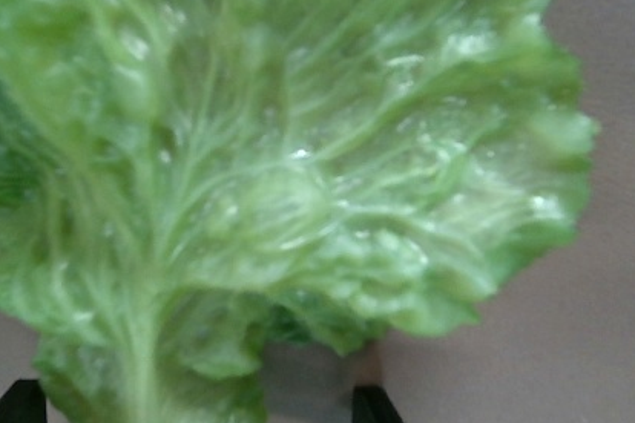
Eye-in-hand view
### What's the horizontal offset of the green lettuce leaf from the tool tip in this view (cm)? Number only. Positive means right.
1.0

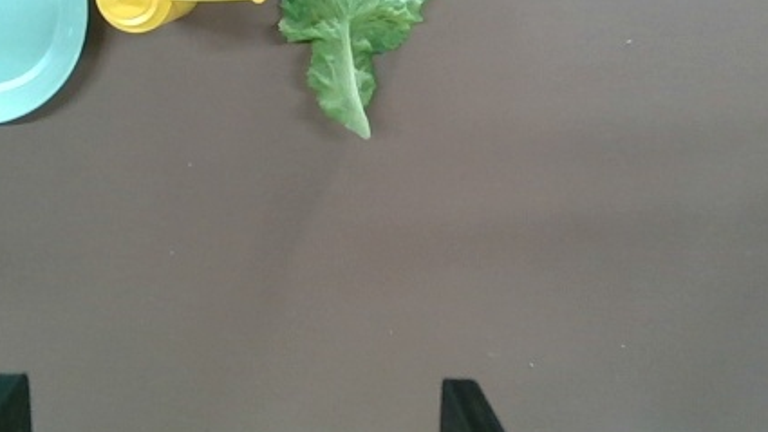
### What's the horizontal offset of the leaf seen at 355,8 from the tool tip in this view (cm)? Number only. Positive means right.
6.7

